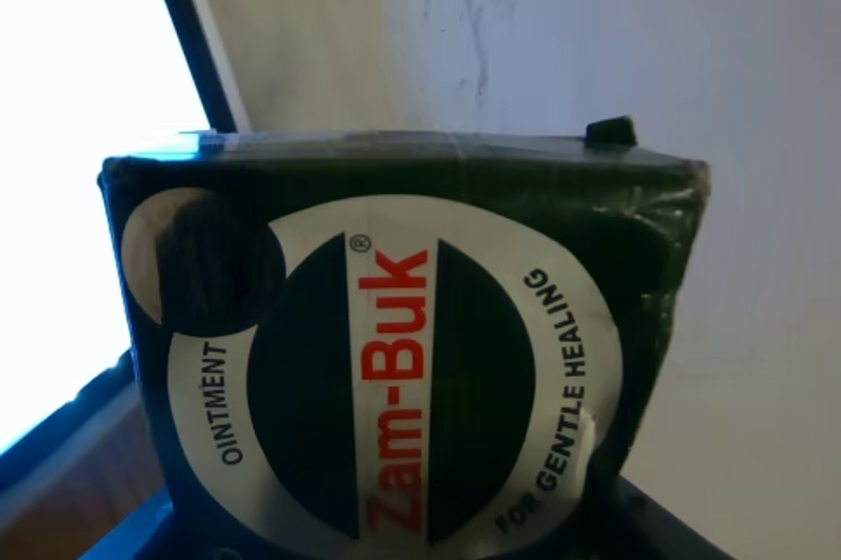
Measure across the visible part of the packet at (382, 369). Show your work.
True size ≈ 6.0 cm
Opposite edges: (138, 378), (661, 359)
Size in pixels = √((661 − 138)² + (378 − 359)²) = 523 px
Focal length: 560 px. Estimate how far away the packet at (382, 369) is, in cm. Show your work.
Depth = focal length × true size / size in pixels = 560 × 6.0 / 523 = 6.4 cm
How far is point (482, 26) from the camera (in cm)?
13.4
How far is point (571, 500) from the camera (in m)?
0.071
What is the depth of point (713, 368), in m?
0.180
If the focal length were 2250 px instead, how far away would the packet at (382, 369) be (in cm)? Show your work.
Depth = focal length × true size / size in pixels = 2250 × 6.0 / 523 = 25.8 cm
